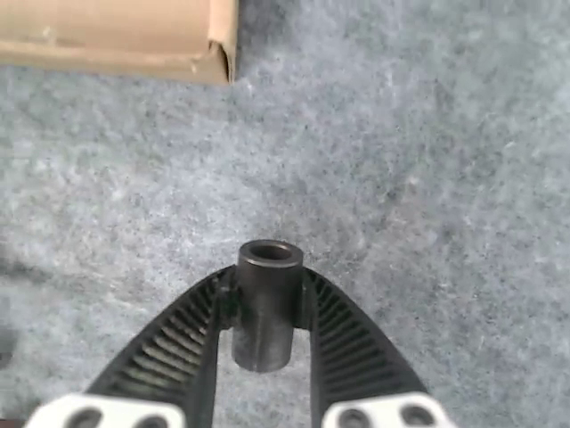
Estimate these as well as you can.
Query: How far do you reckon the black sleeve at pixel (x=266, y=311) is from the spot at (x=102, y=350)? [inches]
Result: Estimated: 2.9 inches.
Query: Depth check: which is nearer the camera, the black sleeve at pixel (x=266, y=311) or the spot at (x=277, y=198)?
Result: The nearer one is the black sleeve at pixel (x=266, y=311).
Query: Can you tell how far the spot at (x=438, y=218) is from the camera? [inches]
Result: Maybe 5.6 inches.
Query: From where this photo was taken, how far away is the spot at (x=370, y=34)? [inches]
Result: Roughly 5.4 inches.
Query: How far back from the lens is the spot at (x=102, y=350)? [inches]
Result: 5.9 inches from the camera.
